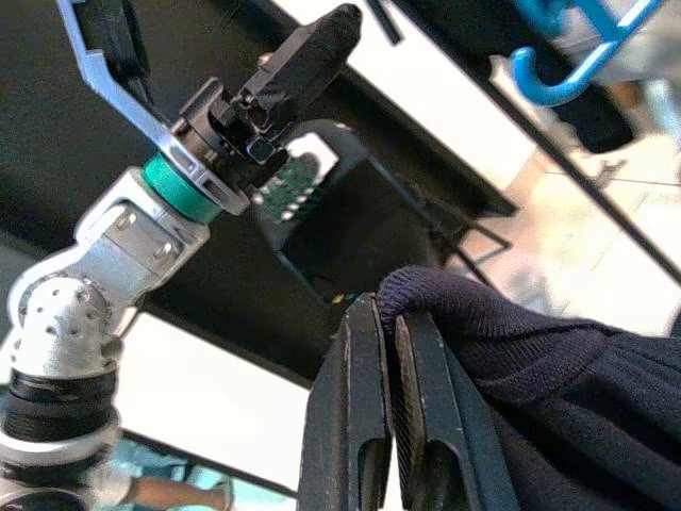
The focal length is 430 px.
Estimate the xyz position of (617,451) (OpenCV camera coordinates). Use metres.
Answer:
(0.055, 0.041, 0.085)

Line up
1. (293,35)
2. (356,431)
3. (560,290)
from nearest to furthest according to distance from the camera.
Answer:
(356,431), (293,35), (560,290)

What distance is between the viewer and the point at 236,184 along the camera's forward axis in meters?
0.24

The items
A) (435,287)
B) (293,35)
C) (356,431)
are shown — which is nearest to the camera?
(356,431)

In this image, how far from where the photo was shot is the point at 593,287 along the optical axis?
0.94 metres

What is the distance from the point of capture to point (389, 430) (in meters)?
0.07

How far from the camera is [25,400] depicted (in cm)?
24.7

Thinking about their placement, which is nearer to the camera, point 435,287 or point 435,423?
point 435,423

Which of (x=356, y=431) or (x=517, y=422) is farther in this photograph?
(x=517, y=422)

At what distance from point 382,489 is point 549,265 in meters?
1.06

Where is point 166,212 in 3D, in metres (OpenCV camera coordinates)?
(-0.095, -0.019, 0.235)

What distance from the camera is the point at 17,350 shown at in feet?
0.81

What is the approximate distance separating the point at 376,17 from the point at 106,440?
0.45 meters

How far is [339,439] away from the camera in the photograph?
0.06m

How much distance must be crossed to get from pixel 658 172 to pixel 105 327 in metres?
1.08

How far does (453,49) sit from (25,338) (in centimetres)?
47.3

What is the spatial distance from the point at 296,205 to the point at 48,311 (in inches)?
30.80

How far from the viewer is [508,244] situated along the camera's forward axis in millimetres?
1113

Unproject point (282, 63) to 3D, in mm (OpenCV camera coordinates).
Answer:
(-29, -91, 212)

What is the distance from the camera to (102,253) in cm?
23.9

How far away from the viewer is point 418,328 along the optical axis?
0.273 feet

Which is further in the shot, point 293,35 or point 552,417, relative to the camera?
point 293,35
